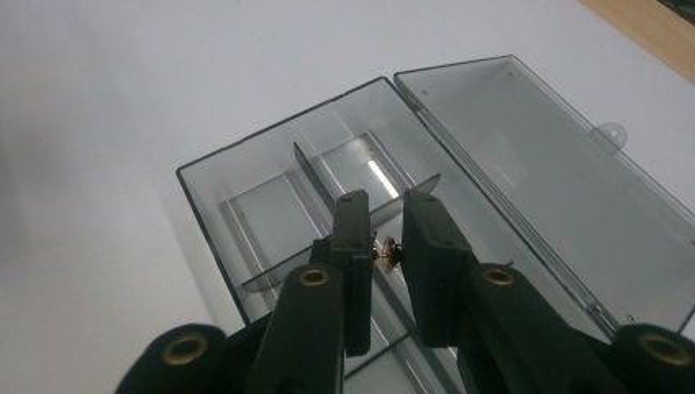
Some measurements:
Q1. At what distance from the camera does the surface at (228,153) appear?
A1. Roughly 0.181 meters.

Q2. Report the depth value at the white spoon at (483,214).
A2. Not in view.

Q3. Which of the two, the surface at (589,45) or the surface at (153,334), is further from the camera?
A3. The surface at (589,45).

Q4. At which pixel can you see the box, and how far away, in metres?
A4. (246,155), 0.190 meters

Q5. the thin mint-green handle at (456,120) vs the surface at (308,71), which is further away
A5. No thin mint-green handle in this image.

